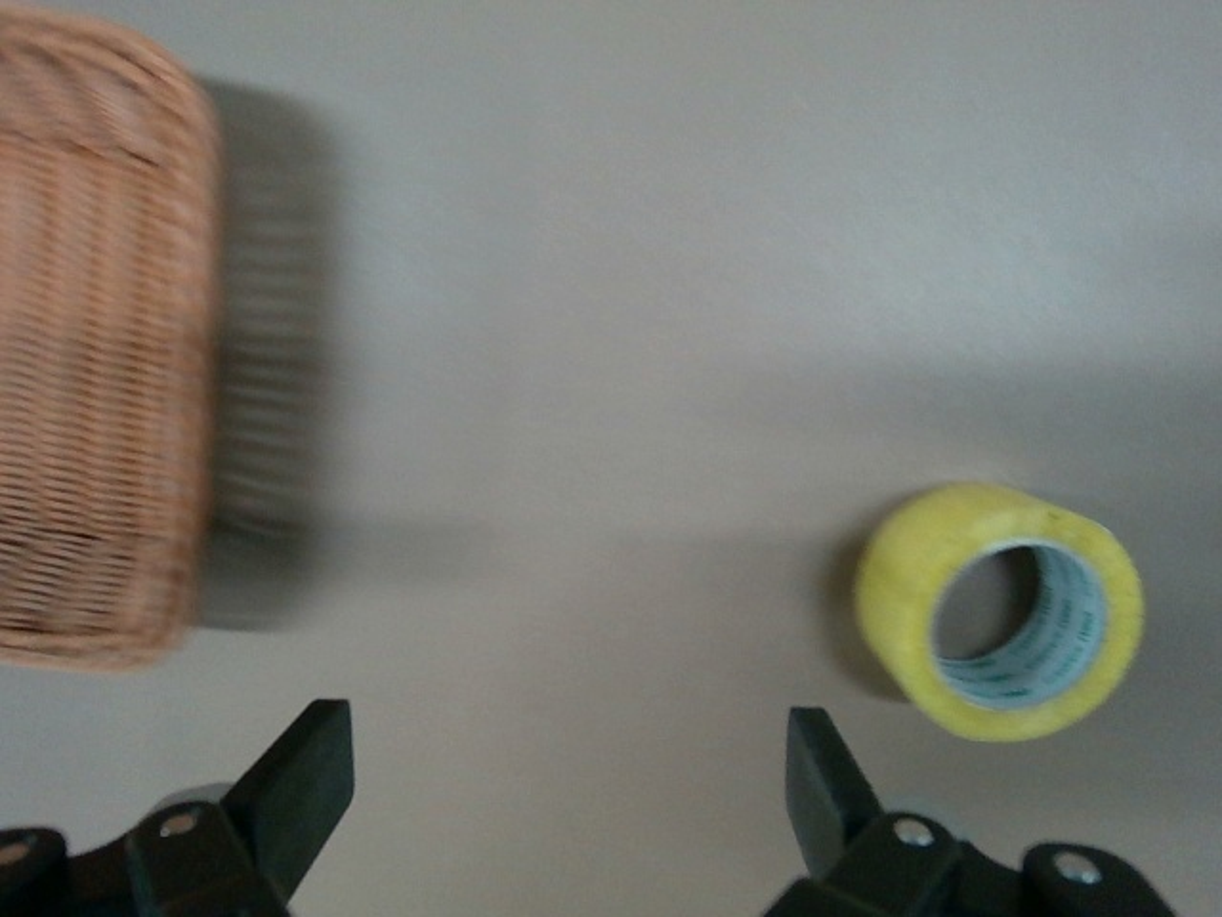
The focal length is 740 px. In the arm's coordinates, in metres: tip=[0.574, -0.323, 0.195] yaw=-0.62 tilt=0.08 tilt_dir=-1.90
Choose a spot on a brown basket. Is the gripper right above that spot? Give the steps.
Brown basket: at (107, 128)
Where the gripper would land: (586, 531)
Offset right in the image ≈ -0.188 m
Offset up in the image ≈ 0.177 m
Image right, in the arm's axes = (cos(yaw), sin(yaw)) = (cos(-0.62), sin(-0.62)) = (0.814, -0.581)
Image up, in the arm's axes = (-sin(yaw), cos(yaw)) = (0.581, 0.814)
Move = offset right × image right + offset up × image up = -0.188 × (0.814, -0.581) + 0.177 × (0.581, 0.814) = (-0.050, 0.253) m
Target = tip + move = (0.574, -0.323) + (-0.050, 0.253) = (0.524, -0.070) m
Length of the move = √((-0.050)² + 0.253²) = 0.258 m
Lined up (within 0.02 m)? 0.258 ≥ 0.02, so no
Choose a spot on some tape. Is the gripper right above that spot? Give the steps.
Tape: at (1066, 658)
Where the gripper would land: (586, 531)
Offset right in the image ≈ 0.213 m
Offset up in the image ≈ -0.053 m
Image right, in the arm's axes = (cos(yaw), sin(yaw)) = (cos(-0.62), sin(-0.62)) = (0.814, -0.581)
Image up, in the arm's axes = (-sin(yaw), cos(yaw)) = (0.581, 0.814)
Move = offset right × image right + offset up × image up = 0.213 × (0.814, -0.581) + (-0.053) × (0.581, 0.814) = (0.143, -0.167) m
Target = tip + move = (0.574, -0.323) + (0.143, -0.167) = (0.717, -0.490) m
Length of the move = √(0.143² + (-0.167)²) = 0.220 m
Lined up (within 0.02 m)? 0.220 ≥ 0.02, so no
